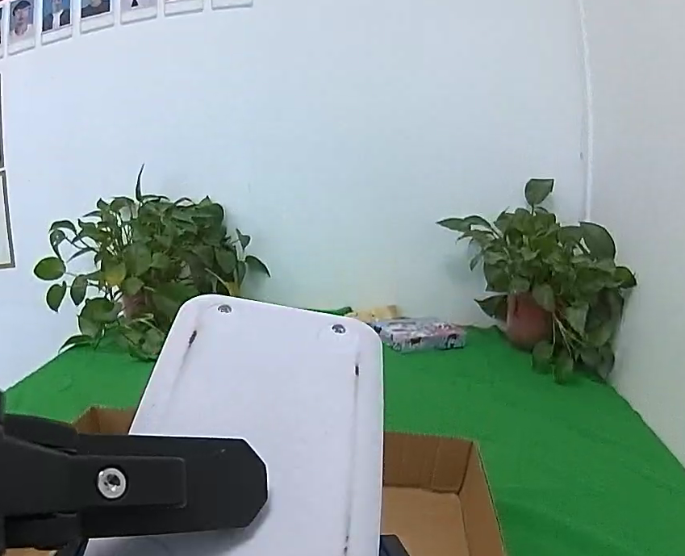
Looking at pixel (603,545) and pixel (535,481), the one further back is pixel (535,481).
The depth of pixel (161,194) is 1250 mm.
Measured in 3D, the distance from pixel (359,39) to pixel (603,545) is 1148 mm.
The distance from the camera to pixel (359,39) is 1156 mm.
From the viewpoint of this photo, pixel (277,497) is 95 mm away.
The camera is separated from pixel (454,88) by 1166 mm.
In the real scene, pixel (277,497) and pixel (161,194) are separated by 1270 mm, point to point.
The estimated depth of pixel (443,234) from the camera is 1242 mm.
